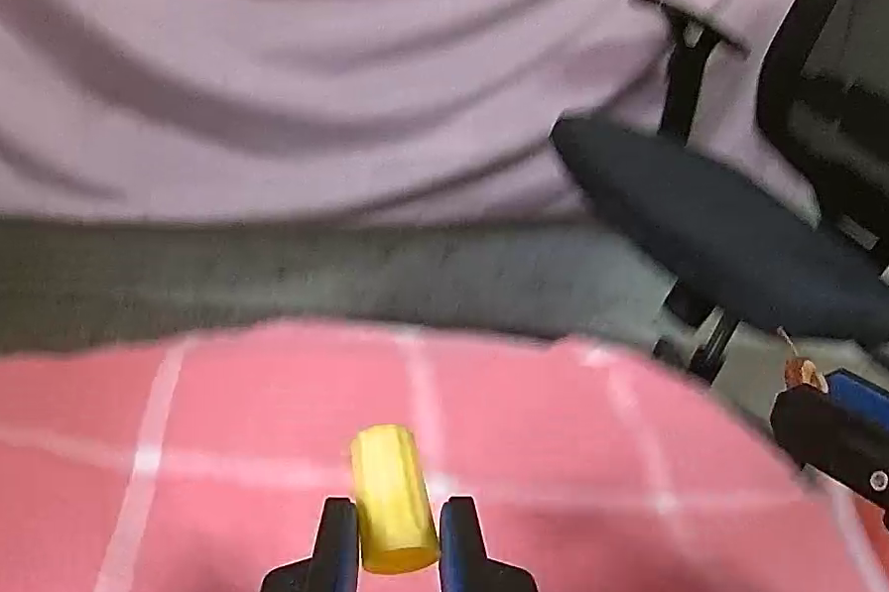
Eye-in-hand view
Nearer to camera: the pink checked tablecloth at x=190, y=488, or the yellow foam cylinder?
yellow foam cylinder
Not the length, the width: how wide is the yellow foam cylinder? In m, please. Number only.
0.015
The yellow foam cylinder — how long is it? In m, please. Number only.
0.031
